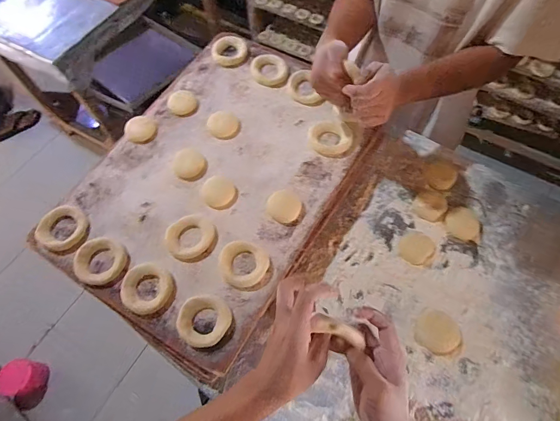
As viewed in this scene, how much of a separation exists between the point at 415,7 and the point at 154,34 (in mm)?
1846

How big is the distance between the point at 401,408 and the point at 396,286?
25.1 centimetres

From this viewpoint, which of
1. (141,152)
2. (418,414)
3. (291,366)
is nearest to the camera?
(291,366)

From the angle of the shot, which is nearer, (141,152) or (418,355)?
(418,355)

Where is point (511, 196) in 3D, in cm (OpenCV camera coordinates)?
(44.4, -2.8, 66.4)

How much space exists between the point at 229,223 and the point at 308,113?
10.81 inches

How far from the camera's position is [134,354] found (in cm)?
144.4

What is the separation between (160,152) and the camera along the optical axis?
67.3cm

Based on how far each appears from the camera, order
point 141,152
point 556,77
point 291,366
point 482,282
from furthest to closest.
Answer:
point 556,77
point 141,152
point 482,282
point 291,366

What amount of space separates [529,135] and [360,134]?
53.82 inches

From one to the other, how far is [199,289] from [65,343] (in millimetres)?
1271

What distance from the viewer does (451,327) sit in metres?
0.560

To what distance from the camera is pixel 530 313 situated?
1.878 ft

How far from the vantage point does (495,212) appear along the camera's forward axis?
2.137ft

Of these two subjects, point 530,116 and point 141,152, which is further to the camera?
point 530,116

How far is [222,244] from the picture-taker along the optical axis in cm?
58.3

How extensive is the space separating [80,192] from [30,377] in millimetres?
1176

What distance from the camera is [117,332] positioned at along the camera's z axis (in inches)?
58.17

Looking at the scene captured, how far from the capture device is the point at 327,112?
2.257 feet

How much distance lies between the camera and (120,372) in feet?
4.654

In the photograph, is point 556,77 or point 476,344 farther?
point 556,77

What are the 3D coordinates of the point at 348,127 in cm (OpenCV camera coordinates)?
(12.7, -15.4, 64.4)

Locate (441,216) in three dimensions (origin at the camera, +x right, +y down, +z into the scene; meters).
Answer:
(0.303, 0.012, 0.650)
